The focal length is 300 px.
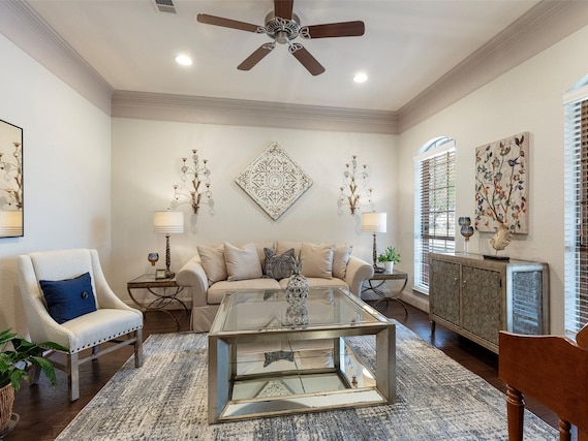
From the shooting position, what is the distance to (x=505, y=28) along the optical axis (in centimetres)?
257

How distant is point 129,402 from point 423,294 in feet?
11.6

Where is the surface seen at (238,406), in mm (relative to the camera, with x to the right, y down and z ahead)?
(-350, 1176, 1916)

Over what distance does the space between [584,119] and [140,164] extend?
184 inches

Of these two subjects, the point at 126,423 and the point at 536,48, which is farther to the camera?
the point at 536,48

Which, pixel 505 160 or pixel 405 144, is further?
pixel 405 144

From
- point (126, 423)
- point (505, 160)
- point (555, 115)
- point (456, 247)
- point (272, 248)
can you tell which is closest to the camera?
point (126, 423)

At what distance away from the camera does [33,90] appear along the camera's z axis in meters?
2.64

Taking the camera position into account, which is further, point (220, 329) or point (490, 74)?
point (490, 74)

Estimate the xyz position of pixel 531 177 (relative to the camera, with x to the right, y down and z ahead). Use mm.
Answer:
(2022, -368, 2491)

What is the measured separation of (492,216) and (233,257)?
2.85m

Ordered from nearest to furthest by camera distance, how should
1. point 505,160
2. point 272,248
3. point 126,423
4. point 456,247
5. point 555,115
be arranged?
1. point 126,423
2. point 555,115
3. point 505,160
4. point 456,247
5. point 272,248

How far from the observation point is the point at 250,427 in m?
1.75

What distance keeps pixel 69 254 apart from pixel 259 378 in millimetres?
1896

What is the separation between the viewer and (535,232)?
2446 mm

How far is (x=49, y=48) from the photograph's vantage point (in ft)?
9.21

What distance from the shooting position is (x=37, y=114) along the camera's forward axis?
2.69 metres

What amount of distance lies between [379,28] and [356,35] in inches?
19.3

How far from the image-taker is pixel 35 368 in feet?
7.51

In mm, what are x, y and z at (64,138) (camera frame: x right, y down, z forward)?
(-2276, -811, 3073)

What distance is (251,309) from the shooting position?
2419mm

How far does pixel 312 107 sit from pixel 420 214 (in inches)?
86.7

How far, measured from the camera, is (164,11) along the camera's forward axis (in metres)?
2.48
